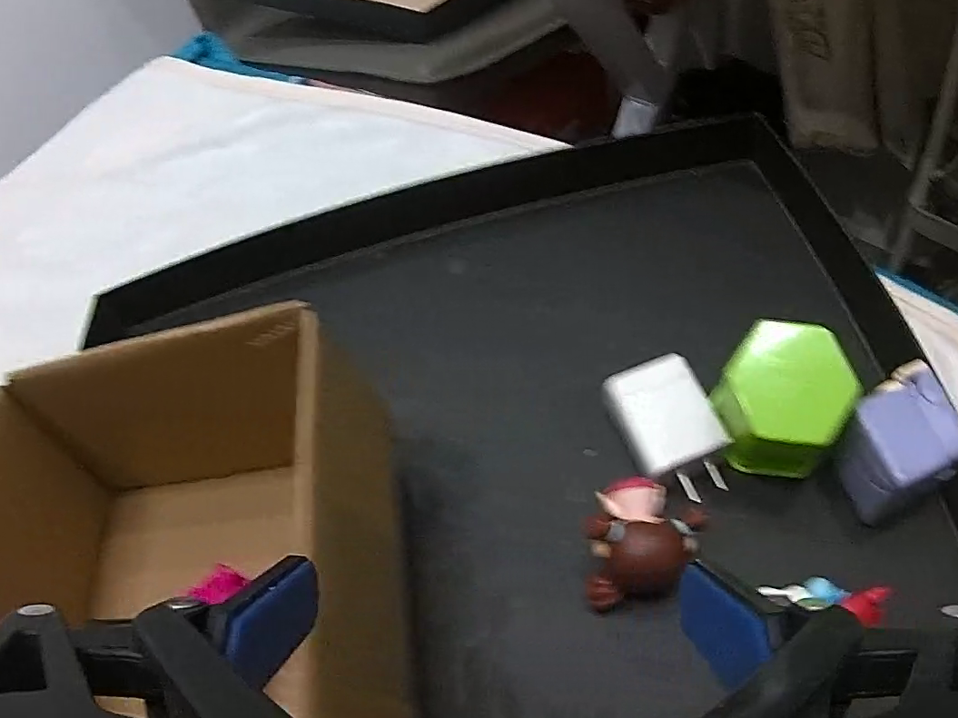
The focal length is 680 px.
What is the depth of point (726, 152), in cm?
34.3
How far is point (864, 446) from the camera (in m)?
0.219
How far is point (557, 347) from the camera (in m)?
0.303
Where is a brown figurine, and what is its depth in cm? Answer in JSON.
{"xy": [637, 545], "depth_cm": 22.2}
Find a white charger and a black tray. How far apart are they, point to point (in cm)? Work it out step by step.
White charger: at (662, 411), depth ≈ 25.7 cm
Black tray: at (568, 239), depth ≈ 33.7 cm
Offset across the image ≈ 9.1 cm
Depth offset = 33.7 - 25.7 = 8.0 cm
Distance = √(offset across the image² + depth offset²) = √(9.1² + 8.0²) = 12.1 cm
